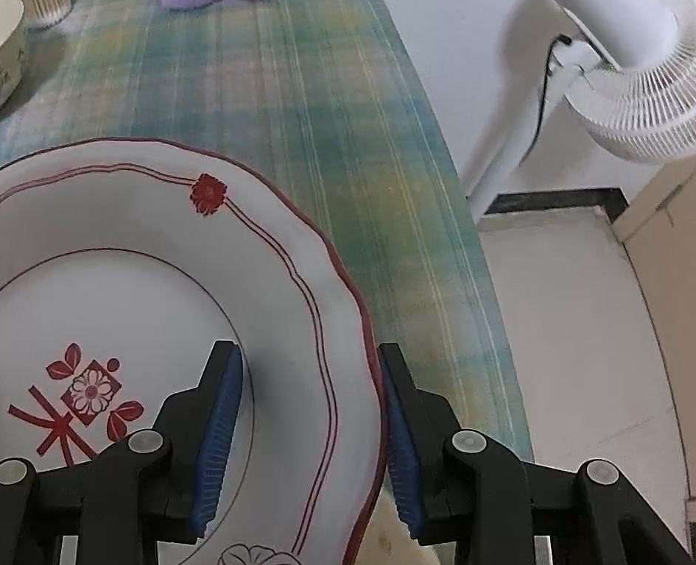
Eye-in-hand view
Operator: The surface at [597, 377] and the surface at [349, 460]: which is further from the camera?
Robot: The surface at [597, 377]
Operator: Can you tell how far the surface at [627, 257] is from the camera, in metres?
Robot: About 1.147m
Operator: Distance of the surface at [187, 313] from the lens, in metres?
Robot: About 0.120m
